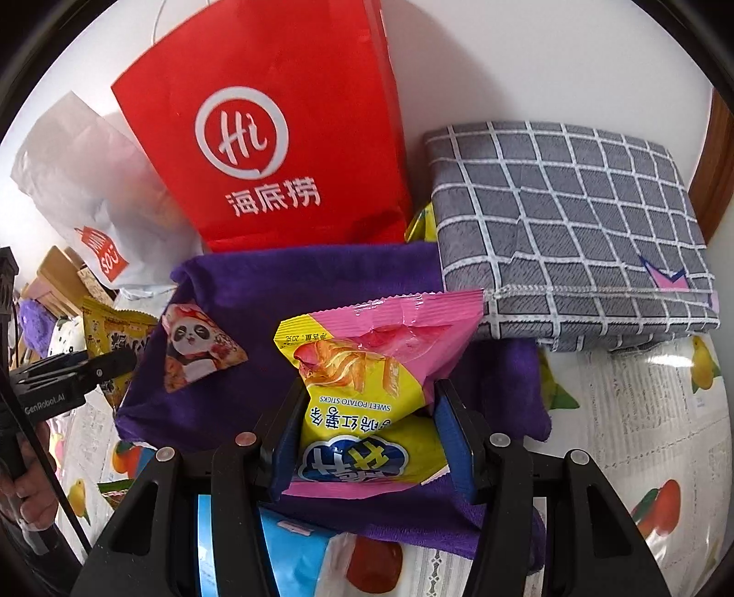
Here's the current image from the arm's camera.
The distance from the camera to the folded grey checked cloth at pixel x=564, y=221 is 18.7 centimetres.
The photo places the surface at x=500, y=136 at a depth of 22.2 centimetres.
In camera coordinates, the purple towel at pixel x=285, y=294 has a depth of 26.1 centimetres.
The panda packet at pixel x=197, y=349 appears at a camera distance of 20.4 centimetres.
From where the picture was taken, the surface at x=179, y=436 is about 18.1 centimetres away.
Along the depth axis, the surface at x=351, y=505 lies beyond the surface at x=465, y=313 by 2.3 centimetres.
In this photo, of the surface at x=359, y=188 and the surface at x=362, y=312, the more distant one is the surface at x=359, y=188.
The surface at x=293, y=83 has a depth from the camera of 13.3 centimetres.
